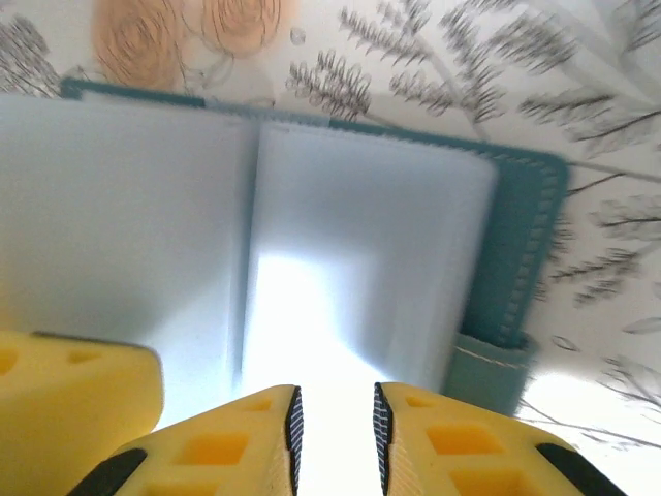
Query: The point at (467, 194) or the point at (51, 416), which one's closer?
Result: The point at (51, 416).
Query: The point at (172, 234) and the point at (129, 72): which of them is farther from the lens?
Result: The point at (129, 72).
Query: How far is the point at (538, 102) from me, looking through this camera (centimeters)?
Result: About 9.0 centimeters.
